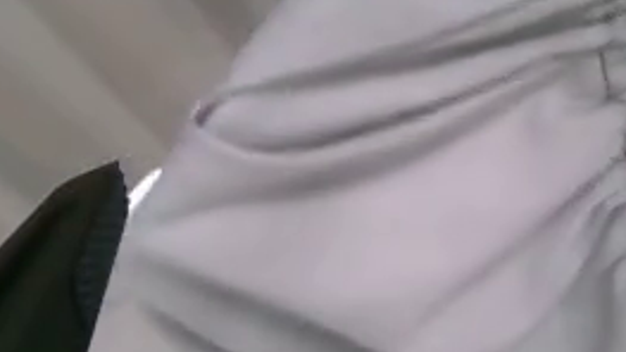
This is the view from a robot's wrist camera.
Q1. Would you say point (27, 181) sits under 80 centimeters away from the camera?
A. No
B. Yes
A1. A

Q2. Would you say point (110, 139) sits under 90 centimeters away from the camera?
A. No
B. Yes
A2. A

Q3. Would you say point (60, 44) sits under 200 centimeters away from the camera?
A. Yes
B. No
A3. A

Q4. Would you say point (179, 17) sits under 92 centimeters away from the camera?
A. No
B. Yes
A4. A

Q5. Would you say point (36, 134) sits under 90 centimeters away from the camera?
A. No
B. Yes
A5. A

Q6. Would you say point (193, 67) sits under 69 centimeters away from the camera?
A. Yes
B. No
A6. B

